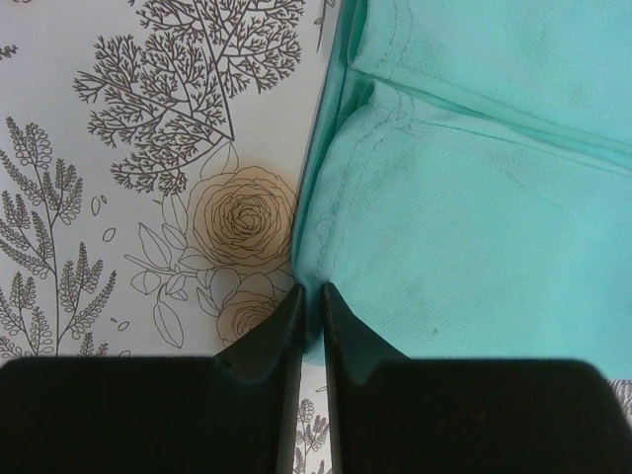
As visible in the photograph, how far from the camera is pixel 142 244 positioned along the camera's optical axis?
13.2 cm

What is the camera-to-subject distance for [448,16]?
0.128 meters

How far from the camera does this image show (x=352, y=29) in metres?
0.124

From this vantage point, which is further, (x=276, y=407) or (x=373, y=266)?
(x=373, y=266)

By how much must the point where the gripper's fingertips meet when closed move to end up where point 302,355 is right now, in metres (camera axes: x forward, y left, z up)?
(0.005, 0.004, -0.026)

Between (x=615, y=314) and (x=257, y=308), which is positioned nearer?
(x=257, y=308)

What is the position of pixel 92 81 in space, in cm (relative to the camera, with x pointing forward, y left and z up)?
(11.4, 6.7, 4.8)

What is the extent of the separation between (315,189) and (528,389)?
0.111 m

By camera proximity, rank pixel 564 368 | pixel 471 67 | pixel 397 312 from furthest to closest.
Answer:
pixel 397 312, pixel 471 67, pixel 564 368

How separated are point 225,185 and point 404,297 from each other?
0.082 m

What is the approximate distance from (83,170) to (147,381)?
0.112 m

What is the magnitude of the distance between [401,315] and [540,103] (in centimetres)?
9.6

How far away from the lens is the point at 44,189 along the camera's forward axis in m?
0.120

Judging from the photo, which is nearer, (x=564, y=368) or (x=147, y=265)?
(x=564, y=368)

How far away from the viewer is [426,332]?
6.43 inches

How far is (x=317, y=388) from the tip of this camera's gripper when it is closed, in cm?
5.0

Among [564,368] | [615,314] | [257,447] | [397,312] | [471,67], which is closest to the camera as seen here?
[564,368]

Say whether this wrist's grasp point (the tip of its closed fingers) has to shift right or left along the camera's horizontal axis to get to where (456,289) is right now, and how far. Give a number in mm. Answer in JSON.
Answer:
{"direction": "right", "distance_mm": 60}

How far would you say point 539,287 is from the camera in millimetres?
173

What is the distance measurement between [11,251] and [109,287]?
0.101 ft

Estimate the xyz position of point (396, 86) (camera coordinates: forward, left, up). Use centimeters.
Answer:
(13.1, -2.7, 5.2)

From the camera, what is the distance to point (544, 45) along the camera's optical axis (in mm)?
142

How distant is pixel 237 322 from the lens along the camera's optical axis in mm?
150

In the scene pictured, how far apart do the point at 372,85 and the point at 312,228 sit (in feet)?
0.172

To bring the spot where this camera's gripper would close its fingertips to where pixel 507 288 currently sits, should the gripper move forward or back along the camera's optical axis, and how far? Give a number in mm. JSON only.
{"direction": "forward", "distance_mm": 19}

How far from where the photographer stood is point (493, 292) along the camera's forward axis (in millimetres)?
167

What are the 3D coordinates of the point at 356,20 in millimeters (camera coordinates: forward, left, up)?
(123, -13, 71)
